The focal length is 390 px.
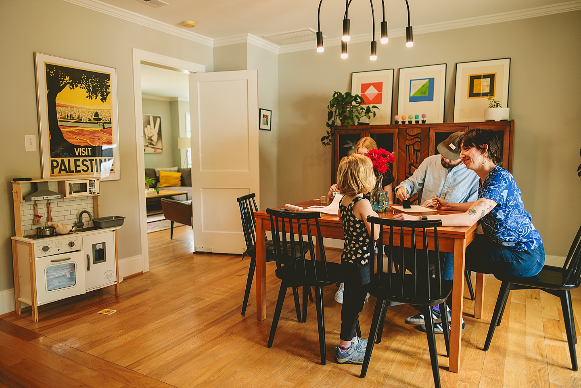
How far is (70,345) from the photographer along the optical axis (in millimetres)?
2506

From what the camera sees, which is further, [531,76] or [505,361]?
[531,76]

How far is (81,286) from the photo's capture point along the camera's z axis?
3123 mm

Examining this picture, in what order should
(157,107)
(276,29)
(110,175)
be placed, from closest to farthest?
(110,175) < (276,29) < (157,107)

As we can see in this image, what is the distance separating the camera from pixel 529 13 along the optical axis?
3.83 meters

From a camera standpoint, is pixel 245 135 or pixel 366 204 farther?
pixel 245 135

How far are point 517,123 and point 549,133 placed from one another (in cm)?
30

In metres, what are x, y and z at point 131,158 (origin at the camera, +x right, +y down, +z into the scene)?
(-1.62, -0.37, 3.96)

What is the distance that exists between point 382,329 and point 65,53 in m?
3.41

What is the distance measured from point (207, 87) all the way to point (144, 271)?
7.29 ft

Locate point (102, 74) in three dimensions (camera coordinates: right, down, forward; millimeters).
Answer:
(-1757, -1119, 3635)

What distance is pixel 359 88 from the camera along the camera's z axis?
470cm

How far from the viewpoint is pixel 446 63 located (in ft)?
13.9

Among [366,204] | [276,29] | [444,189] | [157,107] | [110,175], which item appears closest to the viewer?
[366,204]

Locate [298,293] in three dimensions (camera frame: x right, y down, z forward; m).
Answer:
(0.07, 0.84, 3.28)

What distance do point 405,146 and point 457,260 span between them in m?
2.28

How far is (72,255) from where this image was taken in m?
3.05

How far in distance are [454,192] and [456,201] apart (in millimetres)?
74

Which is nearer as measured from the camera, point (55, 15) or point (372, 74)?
point (55, 15)

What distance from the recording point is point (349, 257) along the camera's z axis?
219 cm

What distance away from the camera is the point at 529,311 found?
3.02 m

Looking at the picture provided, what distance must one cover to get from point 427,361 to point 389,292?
586 millimetres

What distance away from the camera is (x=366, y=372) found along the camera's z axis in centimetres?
215
